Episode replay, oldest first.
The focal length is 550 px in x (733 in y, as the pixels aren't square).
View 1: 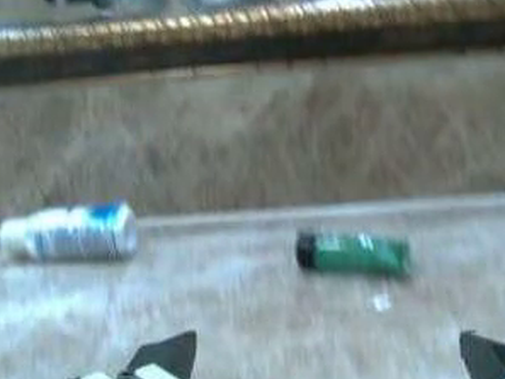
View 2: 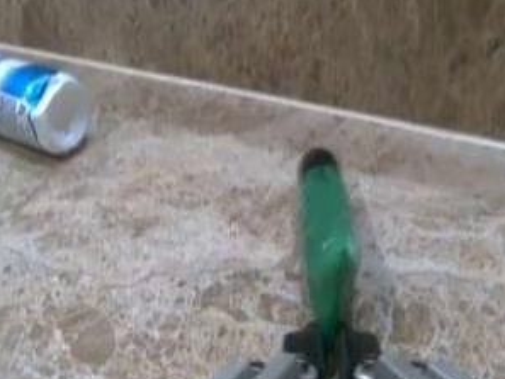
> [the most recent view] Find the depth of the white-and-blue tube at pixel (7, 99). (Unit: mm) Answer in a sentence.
From where the picture was taken, the white-and-blue tube at pixel (7, 99) is about 350 millimeters away.
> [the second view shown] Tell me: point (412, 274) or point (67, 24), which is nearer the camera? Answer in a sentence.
Looking at point (412, 274) and point (67, 24), what sits nearer the lens is point (412, 274).
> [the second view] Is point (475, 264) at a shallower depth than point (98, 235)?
Yep
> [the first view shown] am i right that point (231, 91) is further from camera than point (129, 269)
Yep
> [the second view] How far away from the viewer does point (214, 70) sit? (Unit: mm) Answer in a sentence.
From the lens, point (214, 70) is about 401 millimeters away.
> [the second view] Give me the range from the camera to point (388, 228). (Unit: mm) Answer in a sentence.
The camera is separated from point (388, 228) by 279 millimeters.
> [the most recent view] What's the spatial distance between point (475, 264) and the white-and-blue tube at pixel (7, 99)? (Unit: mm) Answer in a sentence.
The distance separating point (475, 264) and the white-and-blue tube at pixel (7, 99) is roughly 279 millimeters.
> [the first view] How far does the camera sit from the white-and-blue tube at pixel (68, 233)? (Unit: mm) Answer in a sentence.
In camera coordinates, the white-and-blue tube at pixel (68, 233) has a depth of 573 millimeters.
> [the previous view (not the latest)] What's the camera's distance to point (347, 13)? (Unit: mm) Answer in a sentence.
In camera coordinates, point (347, 13) has a depth of 592 millimeters.
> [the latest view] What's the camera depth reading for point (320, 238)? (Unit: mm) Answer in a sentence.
The z-distance from the camera to point (320, 238) is 225 millimeters.
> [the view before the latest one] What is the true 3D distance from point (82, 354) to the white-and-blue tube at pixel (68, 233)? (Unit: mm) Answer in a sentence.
The segment joining point (82, 354) and the white-and-blue tube at pixel (68, 233) has a length of 177 millimeters.
